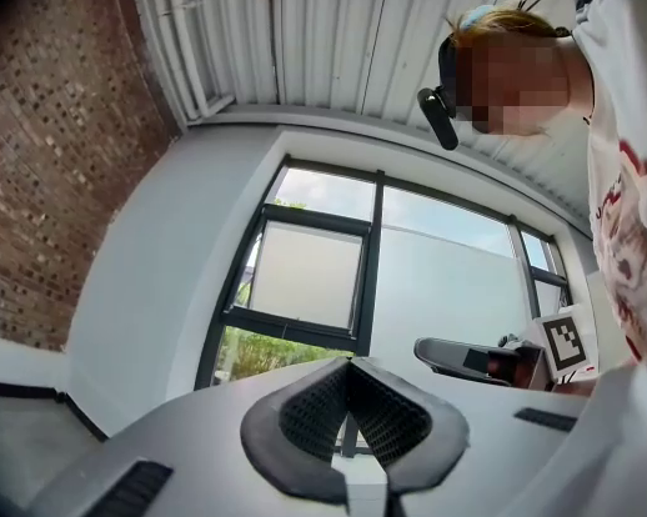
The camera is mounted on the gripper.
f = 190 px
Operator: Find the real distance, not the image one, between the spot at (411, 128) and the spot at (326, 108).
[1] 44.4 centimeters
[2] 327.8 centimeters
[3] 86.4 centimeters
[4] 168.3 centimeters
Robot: 3
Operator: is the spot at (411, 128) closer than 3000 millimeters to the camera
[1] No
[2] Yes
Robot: 2
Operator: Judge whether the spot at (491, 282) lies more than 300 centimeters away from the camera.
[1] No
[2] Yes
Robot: 1
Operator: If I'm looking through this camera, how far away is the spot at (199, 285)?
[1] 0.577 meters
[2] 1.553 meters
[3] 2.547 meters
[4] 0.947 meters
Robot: 4
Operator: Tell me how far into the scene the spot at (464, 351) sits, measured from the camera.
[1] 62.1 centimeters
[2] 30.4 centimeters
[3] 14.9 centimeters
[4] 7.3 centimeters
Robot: 3
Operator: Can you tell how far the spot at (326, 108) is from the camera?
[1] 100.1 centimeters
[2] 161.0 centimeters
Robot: 2
